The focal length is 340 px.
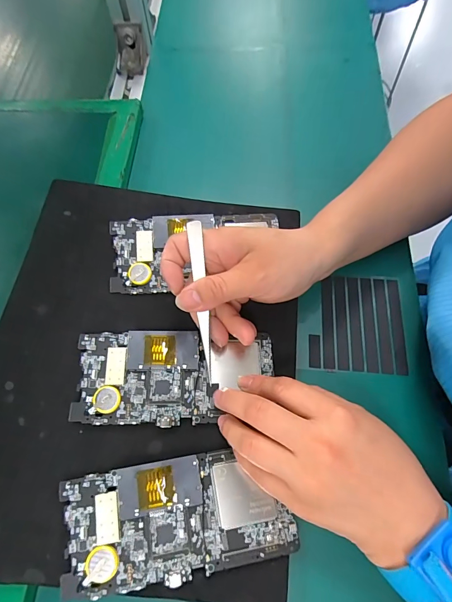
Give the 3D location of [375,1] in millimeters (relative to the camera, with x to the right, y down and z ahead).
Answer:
(395, -794, 966)

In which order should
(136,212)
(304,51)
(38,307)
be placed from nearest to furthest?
(38,307) < (136,212) < (304,51)

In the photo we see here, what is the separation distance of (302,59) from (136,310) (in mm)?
401

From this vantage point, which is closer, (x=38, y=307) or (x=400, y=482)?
(x=400, y=482)

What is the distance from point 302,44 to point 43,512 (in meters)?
0.563

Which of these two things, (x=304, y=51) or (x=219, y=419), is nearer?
(x=219, y=419)

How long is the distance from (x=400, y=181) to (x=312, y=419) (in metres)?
0.212

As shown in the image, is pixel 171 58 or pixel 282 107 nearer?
pixel 171 58

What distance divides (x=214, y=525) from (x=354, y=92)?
1.810 ft

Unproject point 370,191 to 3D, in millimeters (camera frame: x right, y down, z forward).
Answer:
(118, -90, 290)

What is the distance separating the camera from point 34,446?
24.2cm

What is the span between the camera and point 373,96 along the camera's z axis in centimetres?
49.9

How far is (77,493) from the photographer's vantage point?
225mm

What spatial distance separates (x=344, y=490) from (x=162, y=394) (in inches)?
5.53

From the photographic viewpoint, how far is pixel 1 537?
0.214 meters

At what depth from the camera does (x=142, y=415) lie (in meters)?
0.253

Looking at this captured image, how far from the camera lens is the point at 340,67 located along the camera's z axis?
465 mm

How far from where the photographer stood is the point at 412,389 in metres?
0.288

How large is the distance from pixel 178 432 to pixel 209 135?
52.0 centimetres

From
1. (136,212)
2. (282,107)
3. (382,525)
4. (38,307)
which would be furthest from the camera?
(282,107)

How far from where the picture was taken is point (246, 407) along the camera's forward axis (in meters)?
0.219

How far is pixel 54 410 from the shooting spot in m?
0.255

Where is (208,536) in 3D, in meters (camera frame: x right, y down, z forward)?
(-0.012, 0.161, 0.224)
